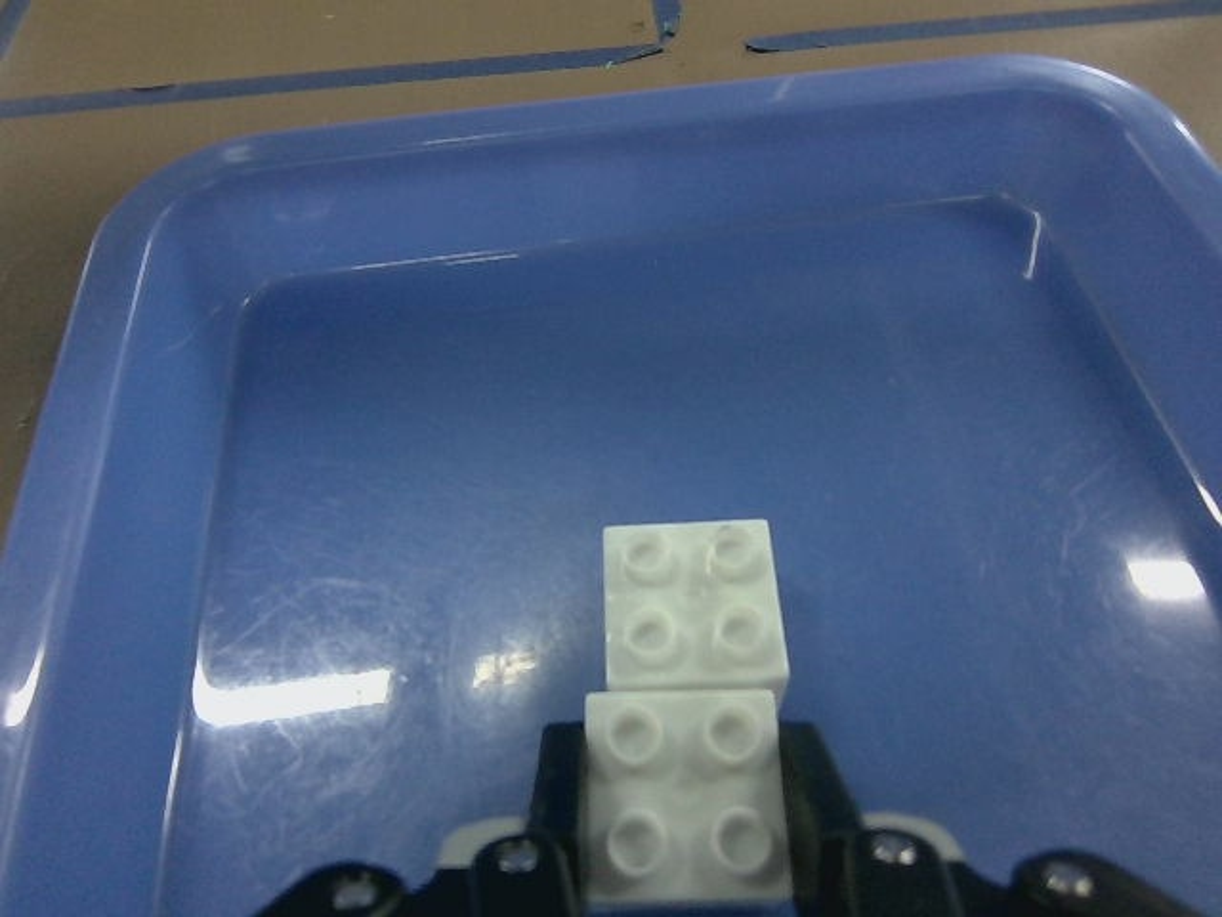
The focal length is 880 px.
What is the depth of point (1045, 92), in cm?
22.9
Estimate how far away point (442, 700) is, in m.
0.174
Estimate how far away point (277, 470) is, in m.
0.206
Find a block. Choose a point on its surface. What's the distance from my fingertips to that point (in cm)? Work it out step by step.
Where the fingertips would meet: at (682, 784), depth ≈ 16.0 cm
Block: at (694, 602), depth ≈ 16.3 cm
Forward = object depth − fingertip depth = 16.3 − 16.0 = 0.3 cm
Right of the fingertips ≈ 0.2 cm
Down from the fingertips ≈ -3.2 cm
Distance = √(forward² + right² + down²) = √(0.3² + 0.2² + (-3.2)²) = 3.2 cm
